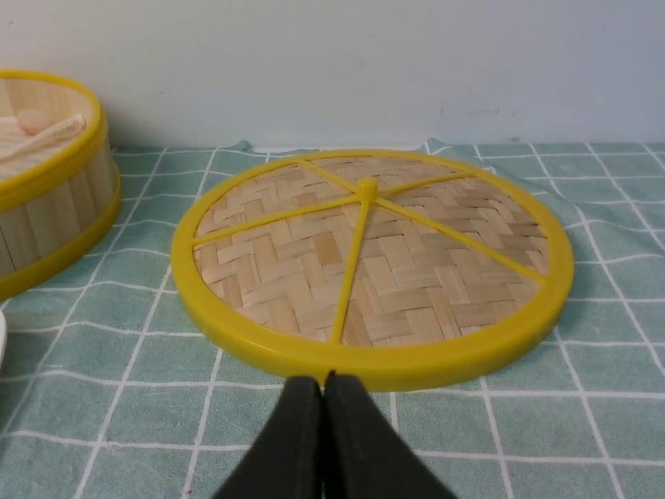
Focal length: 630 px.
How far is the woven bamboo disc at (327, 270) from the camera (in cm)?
38.0
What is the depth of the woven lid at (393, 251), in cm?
39.6
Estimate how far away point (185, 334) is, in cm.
36.8
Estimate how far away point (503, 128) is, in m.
0.57
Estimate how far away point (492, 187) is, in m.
0.46
